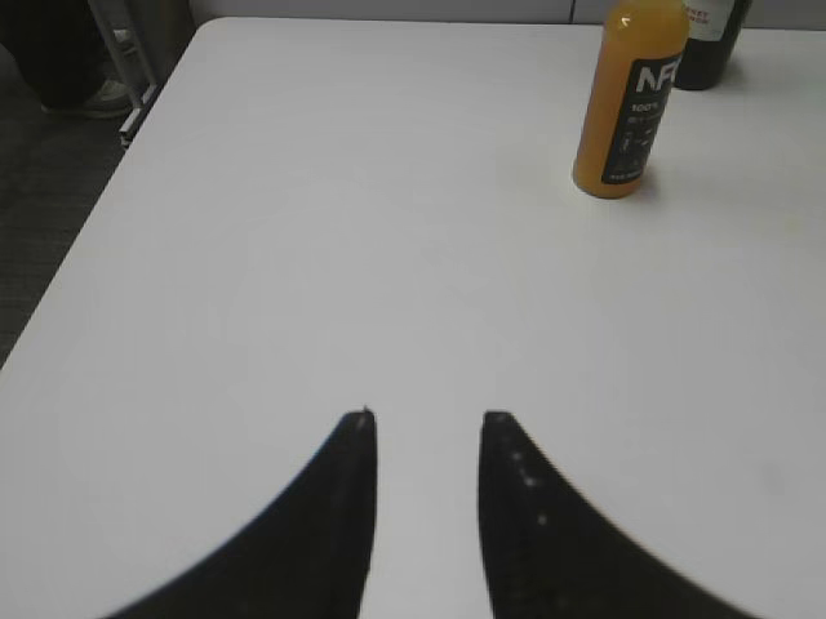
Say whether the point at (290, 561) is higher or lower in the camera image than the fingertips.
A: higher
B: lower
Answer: B: lower
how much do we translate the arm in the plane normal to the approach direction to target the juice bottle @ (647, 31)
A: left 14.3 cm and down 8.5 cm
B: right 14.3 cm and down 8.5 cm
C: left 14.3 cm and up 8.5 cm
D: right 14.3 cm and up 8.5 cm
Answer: D: right 14.3 cm and up 8.5 cm
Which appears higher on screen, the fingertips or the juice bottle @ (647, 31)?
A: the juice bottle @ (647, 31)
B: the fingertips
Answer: A: the juice bottle @ (647, 31)
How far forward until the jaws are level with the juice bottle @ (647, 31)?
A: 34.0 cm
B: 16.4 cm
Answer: A: 34.0 cm
